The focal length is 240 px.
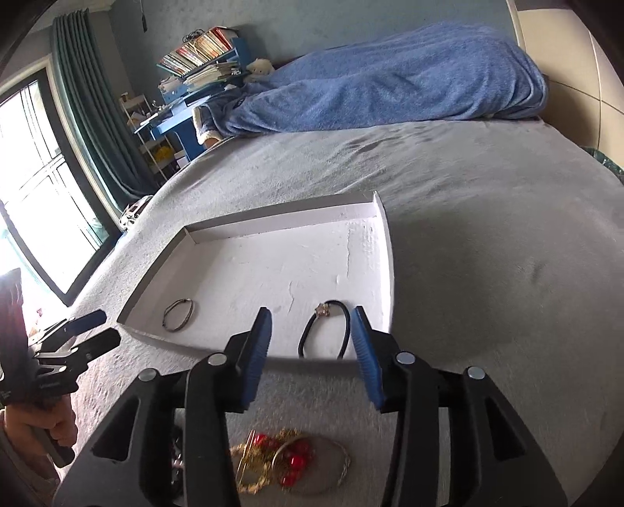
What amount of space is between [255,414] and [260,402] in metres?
0.01

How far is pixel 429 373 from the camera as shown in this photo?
2.58 inches

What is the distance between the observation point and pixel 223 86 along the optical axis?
1009mm

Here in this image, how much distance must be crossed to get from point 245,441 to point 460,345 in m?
0.17

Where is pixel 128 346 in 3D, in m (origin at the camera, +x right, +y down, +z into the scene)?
(-0.232, 0.117, 0.228)

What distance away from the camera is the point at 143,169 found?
1.63 meters

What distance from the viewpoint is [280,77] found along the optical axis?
0.93 metres

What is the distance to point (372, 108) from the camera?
653 mm

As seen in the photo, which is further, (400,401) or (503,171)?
(503,171)

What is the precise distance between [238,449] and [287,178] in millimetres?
427

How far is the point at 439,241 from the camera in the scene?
0.731 feet

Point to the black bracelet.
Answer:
(326,328)

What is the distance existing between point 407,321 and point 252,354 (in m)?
0.13

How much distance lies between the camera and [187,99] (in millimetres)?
1092

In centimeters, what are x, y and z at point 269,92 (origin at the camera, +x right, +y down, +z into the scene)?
(-16.2, -66.7, 80.6)

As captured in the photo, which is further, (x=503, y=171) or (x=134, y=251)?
(x=134, y=251)

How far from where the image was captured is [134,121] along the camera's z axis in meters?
1.42

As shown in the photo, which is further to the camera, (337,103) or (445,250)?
(337,103)
